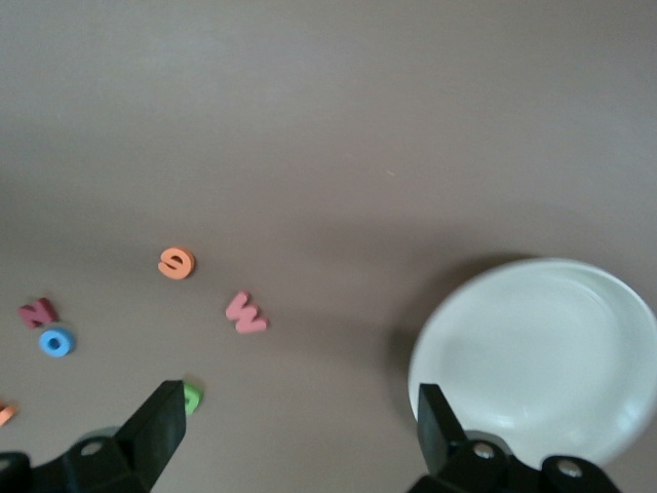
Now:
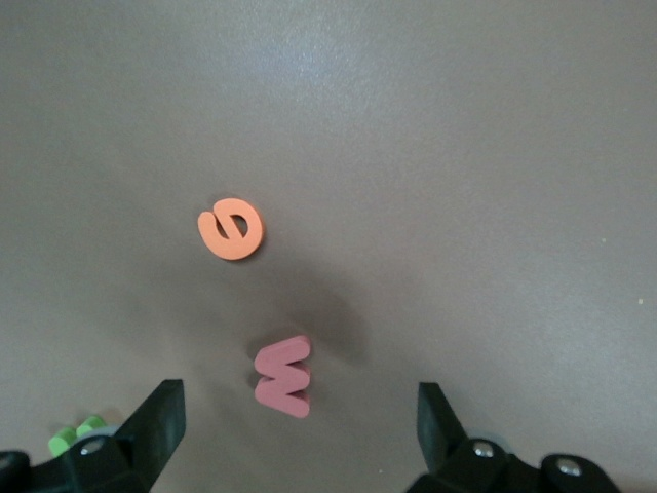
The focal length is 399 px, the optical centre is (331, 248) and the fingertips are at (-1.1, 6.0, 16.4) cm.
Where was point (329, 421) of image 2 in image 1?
[285, 323]
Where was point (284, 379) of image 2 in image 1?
[245, 315]
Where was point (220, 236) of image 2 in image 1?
[171, 269]
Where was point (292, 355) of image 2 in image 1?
[241, 303]
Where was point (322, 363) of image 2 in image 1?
[259, 297]
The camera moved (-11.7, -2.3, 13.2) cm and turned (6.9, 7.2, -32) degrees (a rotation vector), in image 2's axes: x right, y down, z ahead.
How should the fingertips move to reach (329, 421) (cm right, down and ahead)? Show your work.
In image 1: (285, 323)
Lens distortion: small
Corrected for the turn = (285, 323) rotated by (-6.9, -7.2, 32) degrees = (185, 322)
Shift in x = 185 - 329 = -144 px
Pixels from centre = 185 - 331 = -146 px
Depth = (focal length * move right - pixels from centre * move ahead) / shift = (399 * (-11.7) - (-146) * 13.2) / (-144) = (-4668.3 - (-1927.2)) / (-144) = -2741.1 / (-144) = 19.0 cm
Right of the camera = (x - centre x) * depth / focal length = (329 - 331) * 19.0 / 399 = -0.1 cm
Down from the camera = (y - centre y) * depth / focal length = (421 - 248) * 19.0 / 399 = 8.2 cm
From the fingertips = (right, down, depth) - fingertips = (-0.1, 8.2, 19.0) - (-1.1, 6.0, 16.4) = (1.0, 2.2, 2.6) cm
If I closed now, would that point be between the fingertips? no
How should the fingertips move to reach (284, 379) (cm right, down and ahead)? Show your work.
In image 1: (245, 315)
Lens distortion: small
Corrected for the turn = (245, 315) rotated by (-6.9, -7.2, 32) degrees = (153, 293)
Shift in x = 153 - 284 = -131 px
Pixels from centre = 153 - 331 = -178 px
Depth = (focal length * move right - pixels from centre * move ahead) / shift = (399 * (-11.7) - (-178) * 13.2) / (-131) = (-4668.3 - (-2349.6)) / (-131) = -2318.7 / (-131) = 17.7 cm
Right of the camera = (x - centre x) * depth / focal length = (284 - 331) * 17.7 / 399 = -2.1 cm
Down from the camera = (y - centre y) * depth / focal length = (379 - 248) * 17.7 / 399 = 5.8 cm
From the fingertips = (right, down, depth) - fingertips = (-2.1, 5.8, 17.7) - (-1.1, 6.0, 16.4) = (-1.0, -0.2, 1.3) cm
If I closed now, would that point be between the fingertips? maybe
